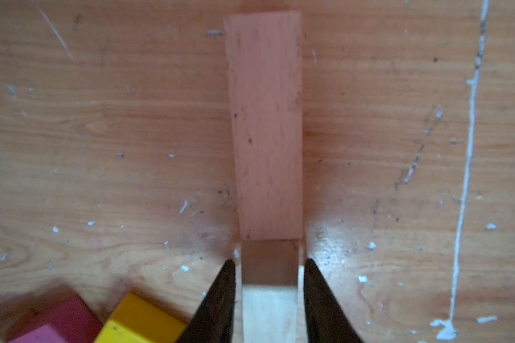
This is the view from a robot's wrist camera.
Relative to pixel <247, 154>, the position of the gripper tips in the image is lower.
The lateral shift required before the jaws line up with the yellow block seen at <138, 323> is 6.2 cm left.
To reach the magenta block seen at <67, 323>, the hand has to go left.
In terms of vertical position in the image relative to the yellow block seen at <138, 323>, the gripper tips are further up.
